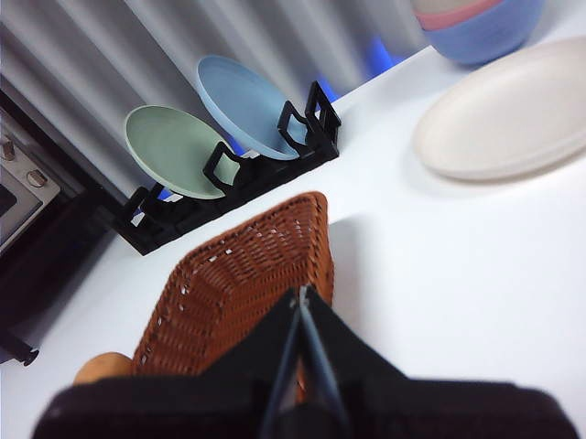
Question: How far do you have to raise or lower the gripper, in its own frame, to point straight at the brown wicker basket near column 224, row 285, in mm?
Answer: 164 down

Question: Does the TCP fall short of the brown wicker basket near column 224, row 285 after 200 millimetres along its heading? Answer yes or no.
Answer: yes

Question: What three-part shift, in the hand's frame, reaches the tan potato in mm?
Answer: 181 left; 199 down; 210 forward

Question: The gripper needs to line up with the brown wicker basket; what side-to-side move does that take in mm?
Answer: 84 left

